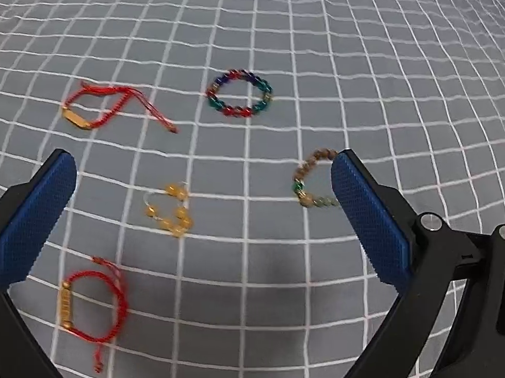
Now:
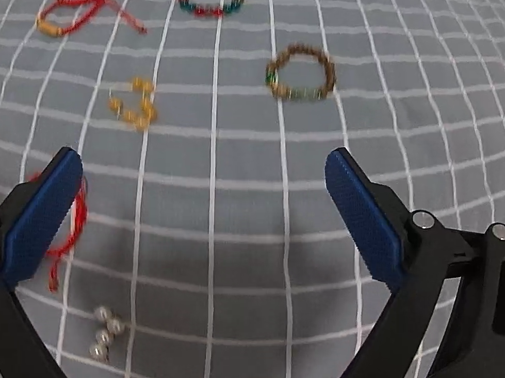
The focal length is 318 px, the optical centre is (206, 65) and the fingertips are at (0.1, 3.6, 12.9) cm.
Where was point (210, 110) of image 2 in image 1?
[242, 217]
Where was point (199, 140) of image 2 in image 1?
[232, 244]
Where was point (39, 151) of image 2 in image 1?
[77, 251]
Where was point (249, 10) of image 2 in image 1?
[276, 108]
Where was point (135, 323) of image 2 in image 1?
out of view
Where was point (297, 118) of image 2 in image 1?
[321, 223]
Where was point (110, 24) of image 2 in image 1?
[139, 118]
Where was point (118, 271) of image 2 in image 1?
[159, 357]
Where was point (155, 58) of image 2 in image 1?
[186, 161]
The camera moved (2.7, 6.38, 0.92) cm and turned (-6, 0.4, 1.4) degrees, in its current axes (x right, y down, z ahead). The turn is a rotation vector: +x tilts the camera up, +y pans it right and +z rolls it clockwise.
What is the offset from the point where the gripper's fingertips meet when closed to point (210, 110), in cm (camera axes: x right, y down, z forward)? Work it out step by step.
Match in image 1: (242, 217)
Lens distortion: too large to triangulate
Depth ≈ 23.9 cm
Right of the camera = (x - centre x) × depth / focal length = (210 - 206) × 23.9 / 318 = 0.3 cm
Down from the camera = (y - centre y) × depth / focal length = (110 - 65) × 23.9 / 318 = 3.4 cm
From the fingertips = (right, down, depth) - fingertips = (0.3, 3.4, 23.9) - (0.1, 3.6, 12.9) = (0.2, -0.2, 11.0) cm
Between the fingers? no
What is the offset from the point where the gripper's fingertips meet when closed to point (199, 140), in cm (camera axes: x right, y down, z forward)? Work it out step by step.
Match in image 1: (232, 244)
Lens distortion: too large to triangulate
Depth ≈ 22.5 cm
Right of the camera = (x - centre x) × depth / focal length = (199 - 206) × 22.5 / 318 = -0.5 cm
Down from the camera = (y - centre y) × depth / focal length = (140 - 65) × 22.5 / 318 = 5.3 cm
From the fingertips = (right, down, depth) - fingertips = (-0.5, 5.3, 22.5) - (0.1, 3.6, 12.9) = (-0.6, 1.7, 9.6) cm
Between the fingers? no
